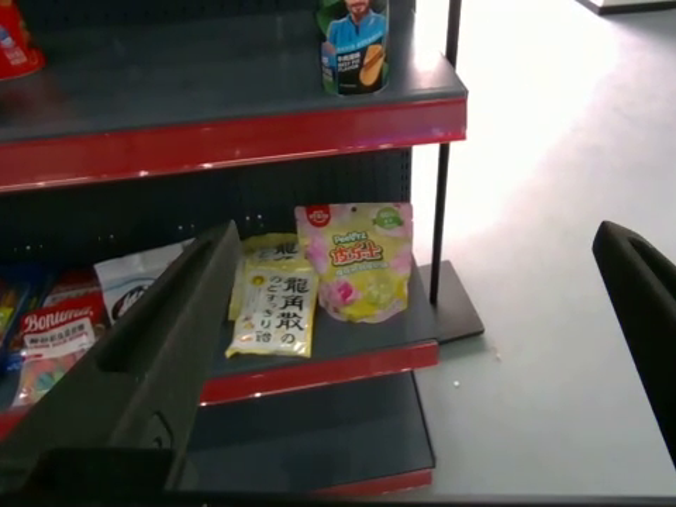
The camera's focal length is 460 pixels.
Operator: distance the patterned can at (357, 41) and pixel (244, 375)
In m, please.
Robot: around 0.517m
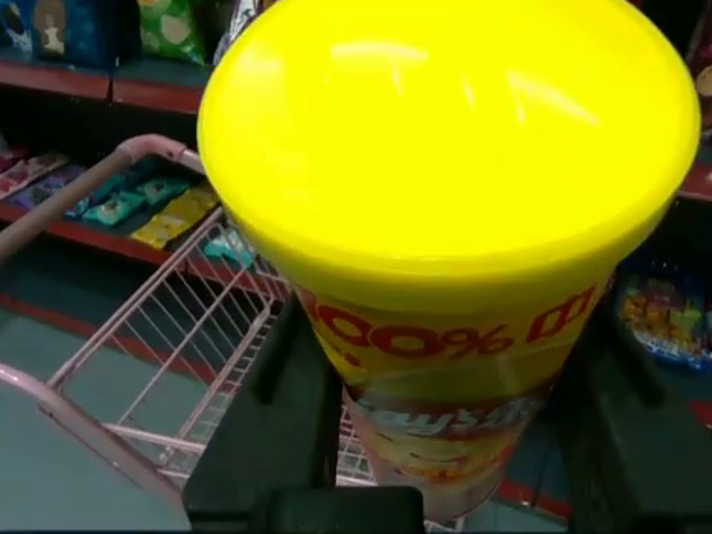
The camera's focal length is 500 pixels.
Operator: distance pixel (75, 454) and pixel (216, 40)
In m, please.
Robot: around 1.150m
